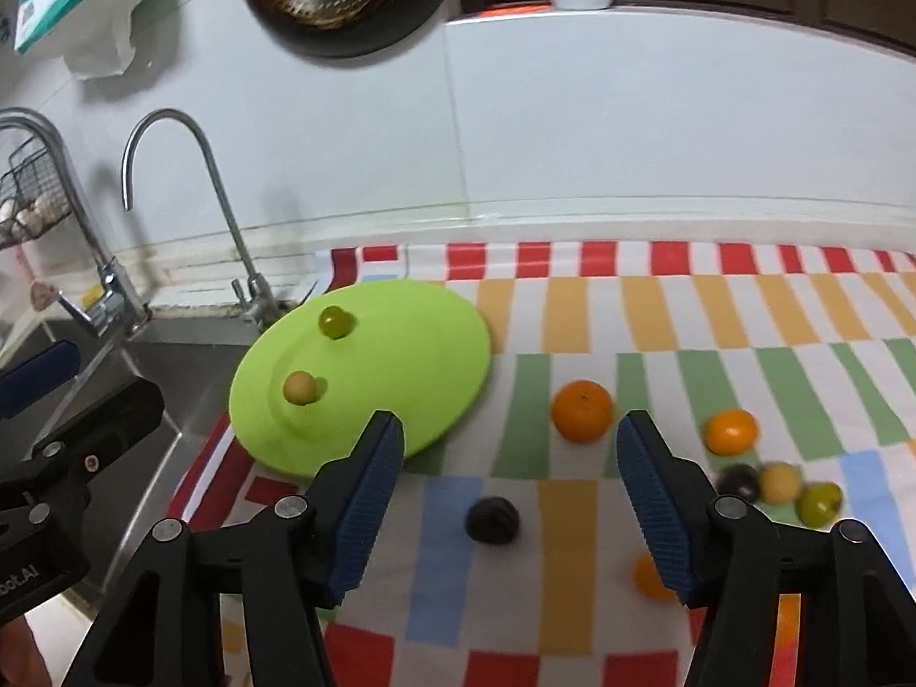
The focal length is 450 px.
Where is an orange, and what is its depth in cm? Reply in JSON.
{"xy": [582, 407], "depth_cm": 26.7}
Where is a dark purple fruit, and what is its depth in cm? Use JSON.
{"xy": [493, 518], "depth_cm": 21.7}
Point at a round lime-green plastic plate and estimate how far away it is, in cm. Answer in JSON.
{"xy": [416, 357], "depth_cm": 35.3}
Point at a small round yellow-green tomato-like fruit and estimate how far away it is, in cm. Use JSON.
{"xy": [780, 483], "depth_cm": 21.1}
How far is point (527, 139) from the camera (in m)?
0.411
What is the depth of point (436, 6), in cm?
32.8
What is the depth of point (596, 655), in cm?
16.7
